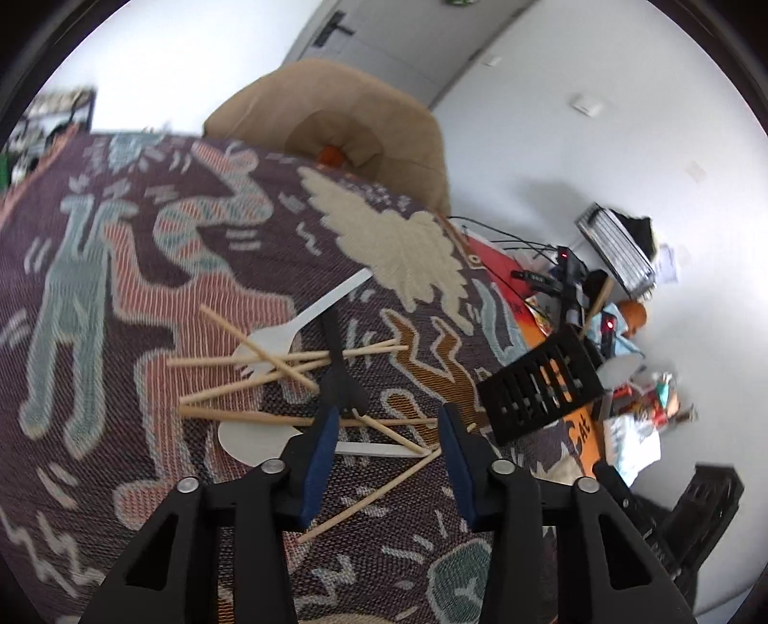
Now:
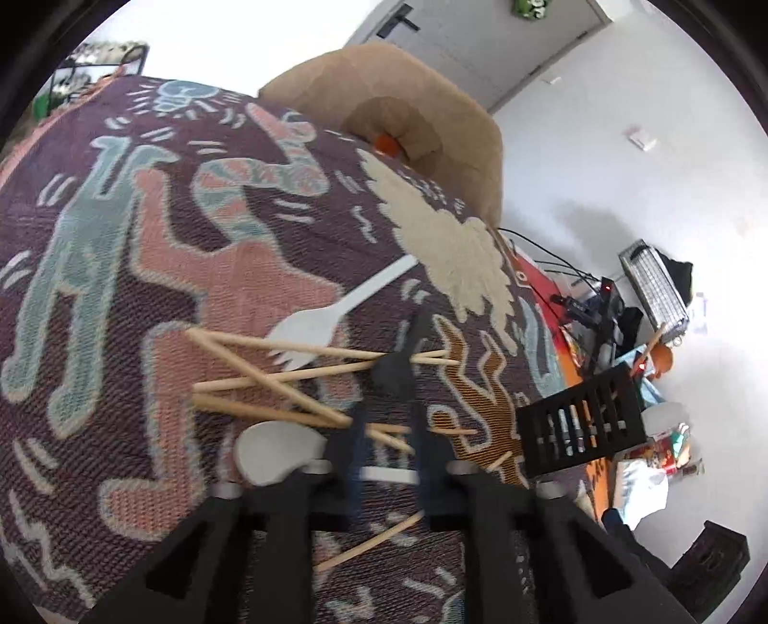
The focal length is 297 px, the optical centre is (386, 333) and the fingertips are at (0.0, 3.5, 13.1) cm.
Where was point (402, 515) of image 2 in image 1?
[370, 489]
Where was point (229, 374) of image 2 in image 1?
[205, 387]
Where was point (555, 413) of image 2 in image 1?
[512, 382]
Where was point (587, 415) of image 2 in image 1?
[546, 379]
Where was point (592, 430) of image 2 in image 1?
[551, 392]
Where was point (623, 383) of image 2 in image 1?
[572, 344]
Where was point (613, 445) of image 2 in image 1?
[573, 403]
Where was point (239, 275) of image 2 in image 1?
[203, 304]
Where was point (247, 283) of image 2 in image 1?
[211, 310]
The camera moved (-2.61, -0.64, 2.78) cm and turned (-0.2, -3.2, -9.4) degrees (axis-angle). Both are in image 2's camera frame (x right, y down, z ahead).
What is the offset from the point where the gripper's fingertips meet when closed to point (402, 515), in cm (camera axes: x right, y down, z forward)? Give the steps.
Same point in image 1: (370, 489)
Lens distortion: too large to triangulate
Depth by eye ≈ 14.9 cm
Right of the camera ≈ 0.9 cm
Down from the camera ≈ 10.6 cm
Offset = (right, down, depth) − fingertips = (0.9, 10.6, 14.9) − (0.0, 3.5, 13.1) = (0.9, 7.1, 1.8) cm
Would the fingertips close on that exact spot? no
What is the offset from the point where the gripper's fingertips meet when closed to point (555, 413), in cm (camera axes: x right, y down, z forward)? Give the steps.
Same point in image 1: (512, 382)
Lens distortion: too large to triangulate
Depth by eye ≈ 23.4 cm
Right of the camera ≈ 15.5 cm
Down from the camera ≈ 7.3 cm
Offset = (right, down, depth) − fingertips = (15.5, 7.3, 23.4) − (0.0, 3.5, 13.1) = (15.5, 3.8, 10.3) cm
Would the fingertips close on that exact spot? no
